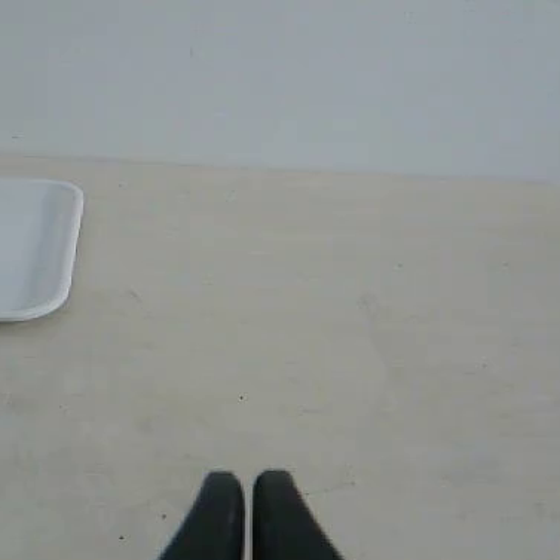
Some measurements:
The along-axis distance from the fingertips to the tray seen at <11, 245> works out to 41.0 centimeters.
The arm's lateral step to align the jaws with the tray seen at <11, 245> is 17.1 centimeters to the left.
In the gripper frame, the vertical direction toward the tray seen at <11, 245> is down.
